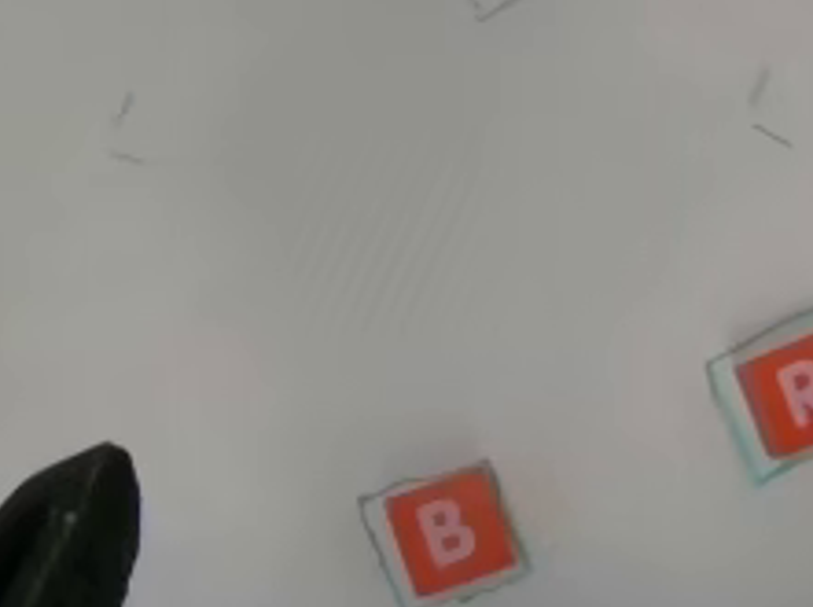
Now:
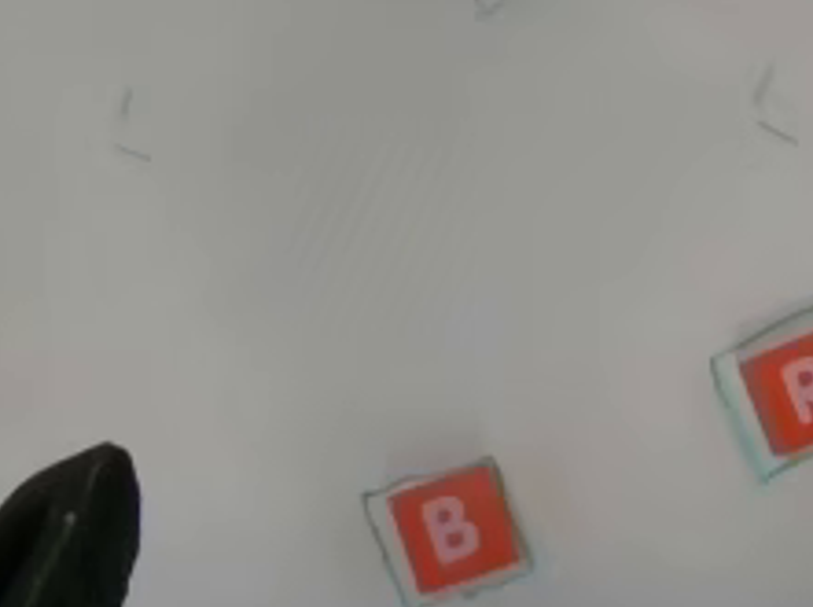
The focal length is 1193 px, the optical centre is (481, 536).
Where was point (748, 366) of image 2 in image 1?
[744, 369]
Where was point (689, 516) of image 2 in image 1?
[686, 519]
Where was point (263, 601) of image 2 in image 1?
[259, 605]
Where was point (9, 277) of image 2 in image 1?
[5, 282]
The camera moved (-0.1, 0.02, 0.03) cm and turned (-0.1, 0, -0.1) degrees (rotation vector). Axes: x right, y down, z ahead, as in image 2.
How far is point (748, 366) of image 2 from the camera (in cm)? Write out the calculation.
In image 1: (744, 369)
Lens distortion: small
Corrected for the turn = (744, 369) rotated by (0.1, 0, 0.1) degrees = (744, 367)
Parallax in x = 744 - 748 = -4 px, too small to triangulate
Depth by eye: about 34.3 cm
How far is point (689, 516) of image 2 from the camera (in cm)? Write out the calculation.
In image 1: (686, 519)
Lens distortion: small
Corrected for the turn = (686, 519) rotated by (0.1, 0, 0.1) degrees = (686, 517)
Parallax in x = 686 - 689 = -3 px, too small to triangulate
Depth by eye: about 35.1 cm
